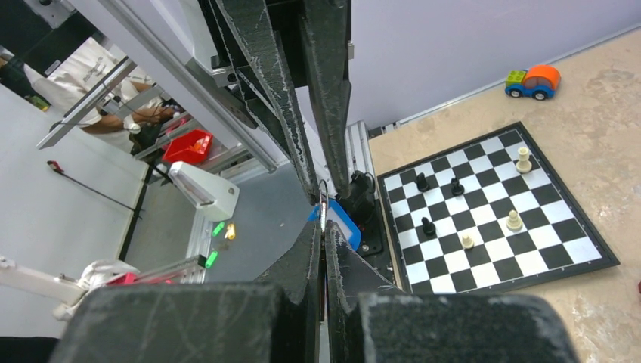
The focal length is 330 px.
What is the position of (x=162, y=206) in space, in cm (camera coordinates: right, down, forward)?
(-132.9, 16.2, 264.2)

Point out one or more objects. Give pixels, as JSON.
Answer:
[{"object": "blue tag", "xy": [342, 220]}]

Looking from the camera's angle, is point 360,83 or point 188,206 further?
point 188,206

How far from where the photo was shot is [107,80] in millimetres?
1010

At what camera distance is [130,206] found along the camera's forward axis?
2744 mm

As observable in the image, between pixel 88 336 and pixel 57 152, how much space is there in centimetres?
302.3

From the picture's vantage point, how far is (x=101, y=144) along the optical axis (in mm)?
2704

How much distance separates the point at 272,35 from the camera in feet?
0.416

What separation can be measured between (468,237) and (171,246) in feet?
7.116

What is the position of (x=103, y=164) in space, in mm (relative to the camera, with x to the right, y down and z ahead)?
(-1821, -176, 2660)

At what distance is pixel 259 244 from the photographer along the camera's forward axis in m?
0.838

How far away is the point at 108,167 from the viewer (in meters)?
2.687

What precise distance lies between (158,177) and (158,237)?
75.0 centimetres

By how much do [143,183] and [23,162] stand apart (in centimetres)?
90.2

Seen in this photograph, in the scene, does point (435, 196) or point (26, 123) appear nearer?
point (435, 196)

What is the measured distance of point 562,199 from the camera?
548 mm

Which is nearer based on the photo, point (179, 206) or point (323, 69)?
point (323, 69)

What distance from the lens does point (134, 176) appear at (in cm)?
289.1
